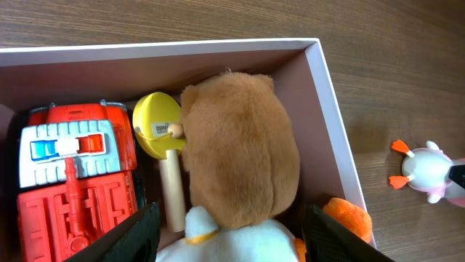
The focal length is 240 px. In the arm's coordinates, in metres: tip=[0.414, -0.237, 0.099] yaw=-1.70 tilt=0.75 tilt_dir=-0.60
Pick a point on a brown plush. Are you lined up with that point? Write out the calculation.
Brown plush: at (241, 161)
Going straight down, the gripper lands at: (187, 198)
Error right in the image ~ 0.021 m
Error up in the image ~ 0.025 m
Image right, in the arm's axes = (cos(yaw), sin(yaw)) = (cos(-1.70), sin(-1.70)) = (-0.129, -0.992)
Image up, in the arm's axes = (-sin(yaw), cos(yaw)) = (0.992, -0.129)
Move = error right * image right + error up * image up = 0.021 * (-0.129, -0.992) + 0.025 * (0.992, -0.129) = (0.022, -0.024) m
New position = tip + move = (0.414, -0.237) + (0.022, -0.024) = (0.436, -0.261) m
Length of the move = sqrt(0.022**2 + (-0.024)**2) = 0.033 m
Lined up (within 0.02 m)? 0.033 >= 0.02, so no
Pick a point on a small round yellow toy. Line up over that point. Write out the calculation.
Small round yellow toy: at (158, 132)
Going straight down, the gripper lands at: (187, 198)
Error right in the image ~ -0.022 m
Error up in the image ~ 0.047 m
Image right, in the arm's axes = (cos(yaw), sin(yaw)) = (cos(-1.70), sin(-1.70)) = (-0.129, -0.992)
Image up, in the arm's axes = (-sin(yaw), cos(yaw)) = (0.992, -0.129)
Move = error right * image right + error up * image up = -0.022 * (-0.129, -0.992) + 0.047 * (0.992, -0.129) = (0.049, 0.016) m
New position = tip + move = (0.414, -0.237) + (0.049, 0.016) = (0.463, -0.221) m
Length of the move = sqrt(0.049**2 + 0.016**2) = 0.052 m
Lined up to begin with (within 0.02 m)? 0.052 >= 0.02, so no
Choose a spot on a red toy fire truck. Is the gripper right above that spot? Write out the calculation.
Red toy fire truck: at (78, 151)
Going straight down, the gripper lands at: (187, 198)
Error right in the image ~ -0.063 m
Error up in the image ~ 0.026 m
Image right, in the arm's axes = (cos(yaw), sin(yaw)) = (cos(-1.70), sin(-1.70)) = (-0.129, -0.992)
Image up, in the arm's axes = (-sin(yaw), cos(yaw)) = (0.992, -0.129)
Move = error right * image right + error up * image up = -0.063 * (-0.129, -0.992) + 0.026 * (0.992, -0.129) = (0.034, 0.059) m
New position = tip + move = (0.414, -0.237) + (0.034, 0.059) = (0.448, -0.178) m
Length of the move = sqrt(0.034**2 + 0.059**2) = 0.068 m
Lined up (within 0.02 m)? 0.068 >= 0.02, so no
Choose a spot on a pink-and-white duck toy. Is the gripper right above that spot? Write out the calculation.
Pink-and-white duck toy: at (429, 167)
Going straight down, the gripper lands at: (187, 198)
Error right in the image ~ 0.286 m
Error up in the image ~ 0.031 m
Image right, in the arm's axes = (cos(yaw), sin(yaw)) = (cos(-1.70), sin(-1.70)) = (-0.129, -0.992)
Image up, in the arm's axes = (-sin(yaw), cos(yaw)) = (0.992, -0.129)
Move = error right * image right + error up * image up = 0.286 * (-0.129, -0.992) + 0.031 * (0.992, -0.129) = (-0.006, -0.288) m
New position = tip + move = (0.414, -0.237) + (-0.006, -0.288) = (0.408, -0.525) m
Length of the move = sqrt((-0.006)**2 + (-0.288)**2) = 0.288 m
Lined up (within 0.02 m)? 0.288 >= 0.02, so no
